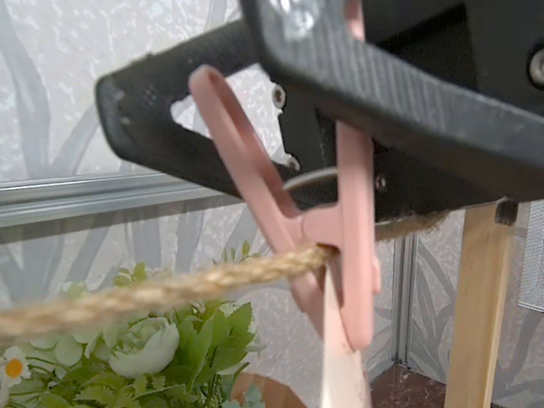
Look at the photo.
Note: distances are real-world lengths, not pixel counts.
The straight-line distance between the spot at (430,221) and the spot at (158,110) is 75 mm.
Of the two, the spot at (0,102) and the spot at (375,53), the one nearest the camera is the spot at (375,53).
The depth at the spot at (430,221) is 131 mm.
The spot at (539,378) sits 751 mm from the camera.
